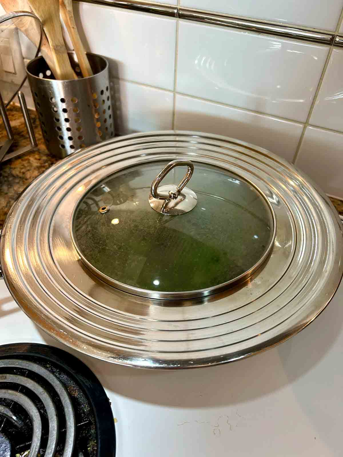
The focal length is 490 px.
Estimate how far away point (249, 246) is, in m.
0.528
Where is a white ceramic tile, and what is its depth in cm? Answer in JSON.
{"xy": [248, 70], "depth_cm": 63.6}
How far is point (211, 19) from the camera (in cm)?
61.8
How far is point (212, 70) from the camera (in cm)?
65.9
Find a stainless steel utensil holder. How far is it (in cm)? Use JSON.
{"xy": [72, 105], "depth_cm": 66.2}
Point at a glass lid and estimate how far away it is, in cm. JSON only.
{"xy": [173, 230], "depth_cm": 53.8}
